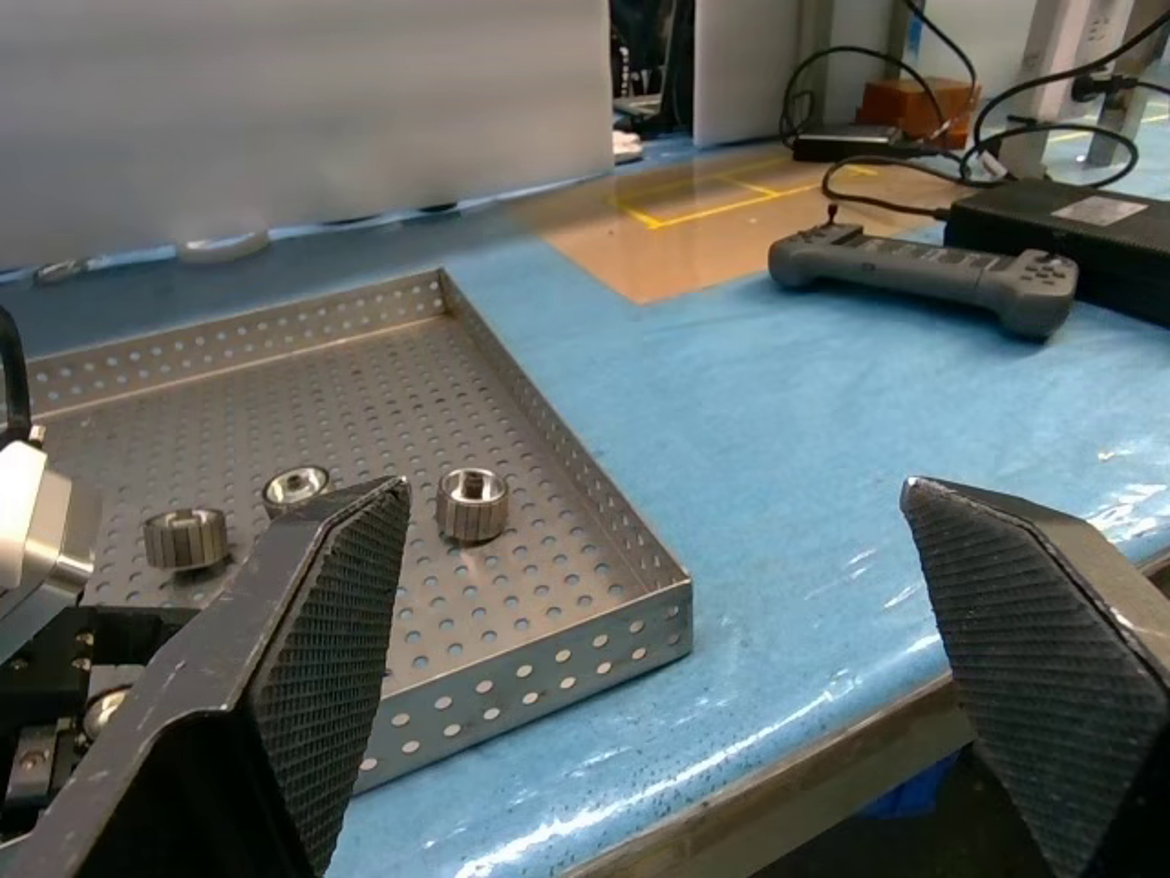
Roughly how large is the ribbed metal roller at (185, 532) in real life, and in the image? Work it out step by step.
Actual span ≈ 3.0 cm
Edges: (185, 509), (185, 569)
Span in the image = 569 - 509 = 60 px
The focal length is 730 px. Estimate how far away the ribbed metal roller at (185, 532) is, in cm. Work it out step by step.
Distance = focal length * actual span / span in the image = 730 * 3.0 / 60 = 36.5 cm
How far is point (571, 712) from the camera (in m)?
0.270
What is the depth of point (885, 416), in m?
0.419
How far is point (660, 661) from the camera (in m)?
0.281
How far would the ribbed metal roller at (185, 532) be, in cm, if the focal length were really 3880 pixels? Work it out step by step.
Distance = focal length * actual span / span in the image = 3880 * 3.0 / 60 = 194.0 cm
